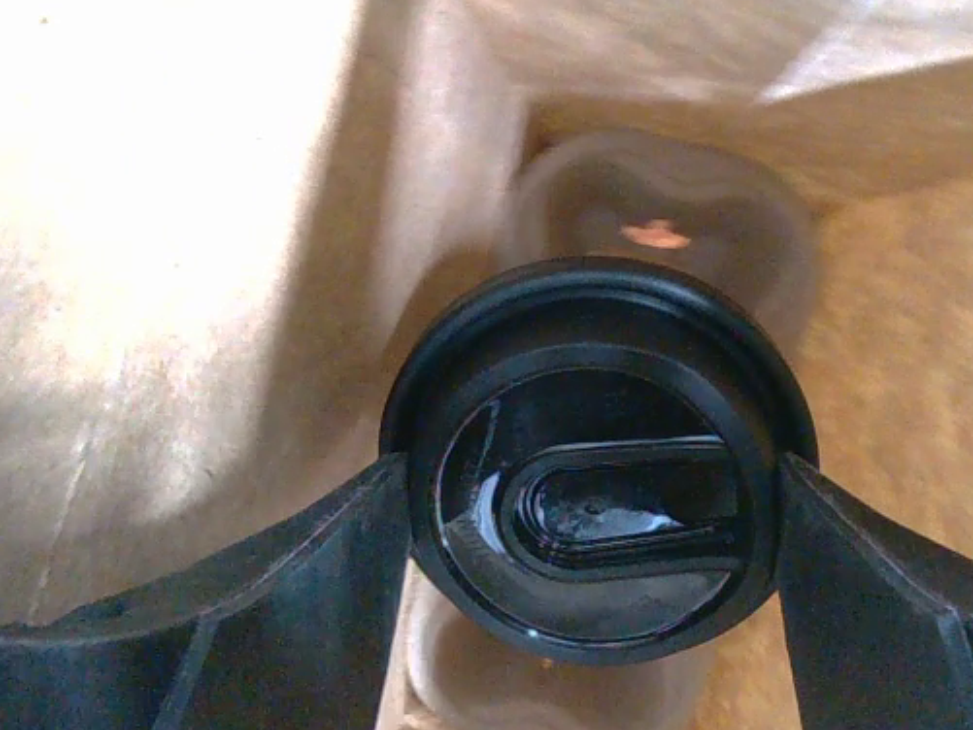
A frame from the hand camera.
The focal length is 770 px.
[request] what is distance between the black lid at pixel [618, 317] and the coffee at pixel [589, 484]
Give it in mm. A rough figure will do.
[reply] It's about 31 mm.
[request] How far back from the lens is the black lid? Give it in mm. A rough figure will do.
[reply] Maybe 133 mm.
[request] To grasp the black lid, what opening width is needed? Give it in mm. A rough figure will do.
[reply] Looks like 74 mm.
